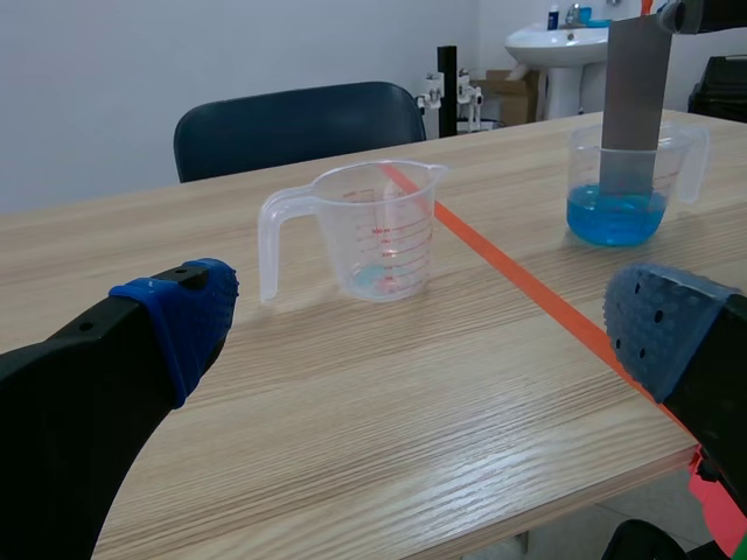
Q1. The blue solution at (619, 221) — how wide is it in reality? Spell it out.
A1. forty-three millimetres

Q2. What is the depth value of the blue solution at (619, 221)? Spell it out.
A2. three hundred seventy-seven millimetres

